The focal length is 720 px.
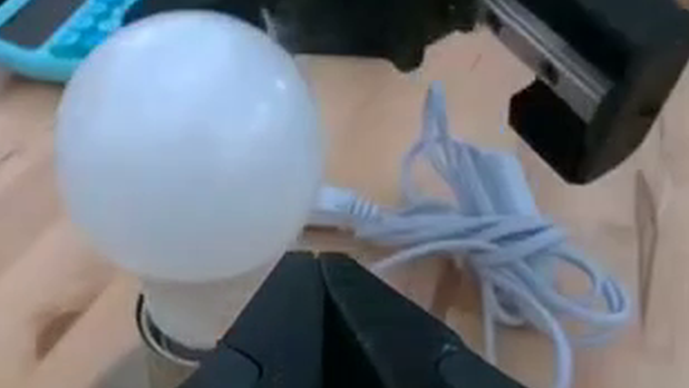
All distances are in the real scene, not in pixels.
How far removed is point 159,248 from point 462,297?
0.177 meters

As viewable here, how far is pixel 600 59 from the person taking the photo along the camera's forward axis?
0.618 feet

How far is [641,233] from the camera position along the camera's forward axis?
0.329 m

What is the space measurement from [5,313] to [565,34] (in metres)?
0.228

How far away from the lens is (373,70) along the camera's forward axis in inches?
16.90

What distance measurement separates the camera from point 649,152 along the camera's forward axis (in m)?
0.375

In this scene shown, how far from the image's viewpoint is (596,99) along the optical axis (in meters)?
0.189

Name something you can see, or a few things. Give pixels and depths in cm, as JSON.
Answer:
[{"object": "bulb", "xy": [188, 157], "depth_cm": 13.9}]

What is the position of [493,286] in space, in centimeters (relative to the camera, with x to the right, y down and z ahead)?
(5.5, 3.4, 28.1)

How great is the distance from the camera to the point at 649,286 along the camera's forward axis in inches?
12.00

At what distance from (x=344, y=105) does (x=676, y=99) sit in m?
0.180

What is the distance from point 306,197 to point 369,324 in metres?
0.076

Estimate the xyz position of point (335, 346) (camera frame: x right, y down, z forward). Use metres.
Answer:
(-0.001, 0.018, 0.086)

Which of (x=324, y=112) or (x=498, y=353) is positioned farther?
(x=324, y=112)

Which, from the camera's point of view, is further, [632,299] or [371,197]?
[371,197]

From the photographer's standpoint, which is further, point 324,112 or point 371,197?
point 324,112

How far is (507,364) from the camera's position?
10.72 inches

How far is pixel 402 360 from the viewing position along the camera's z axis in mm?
73
